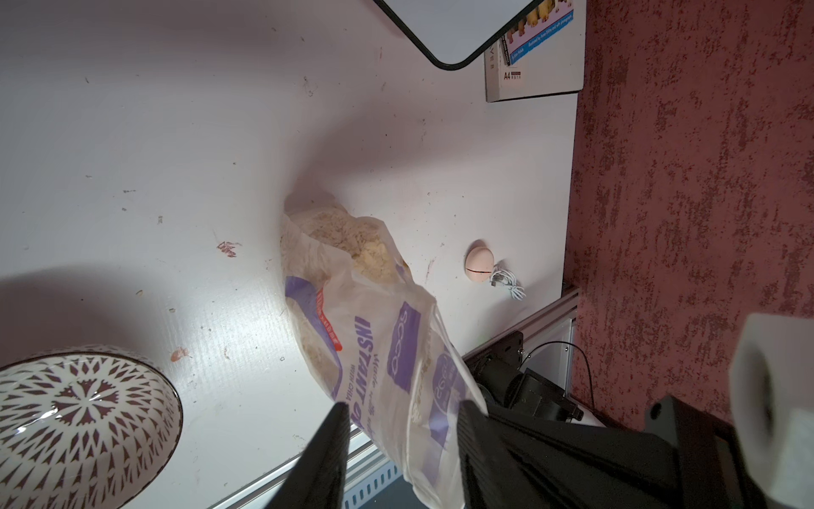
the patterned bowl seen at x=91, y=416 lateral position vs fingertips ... Left: 9.0 in.
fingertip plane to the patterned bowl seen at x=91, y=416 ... 2.9 in.
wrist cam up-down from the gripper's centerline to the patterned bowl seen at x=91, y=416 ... Down: 4.2 in.
